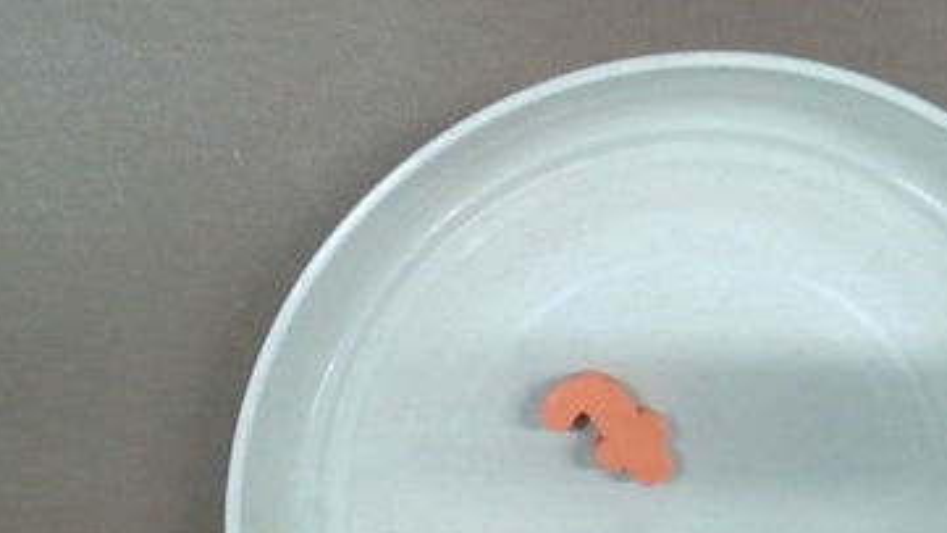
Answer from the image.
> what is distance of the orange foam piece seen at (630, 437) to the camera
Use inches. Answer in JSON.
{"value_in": 8.9}
